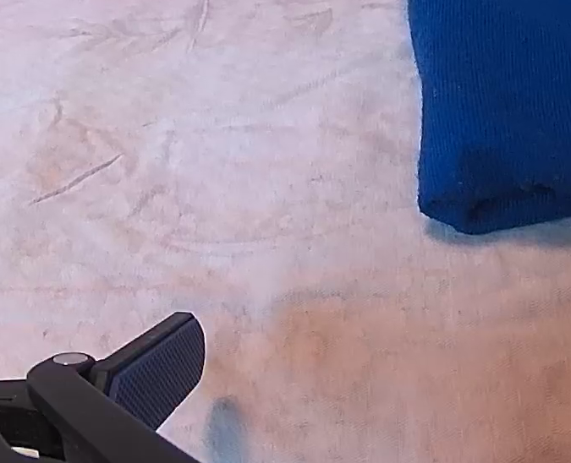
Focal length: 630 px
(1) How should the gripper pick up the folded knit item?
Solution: Pinch a folded edge of the fabric gently and lift slowly so it doesn't unfold or snag.
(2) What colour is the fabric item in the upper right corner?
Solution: Deep blue
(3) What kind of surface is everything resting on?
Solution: A wrinkled, pale pinkish cloth
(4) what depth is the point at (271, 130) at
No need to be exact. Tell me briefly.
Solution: 25 cm or so.
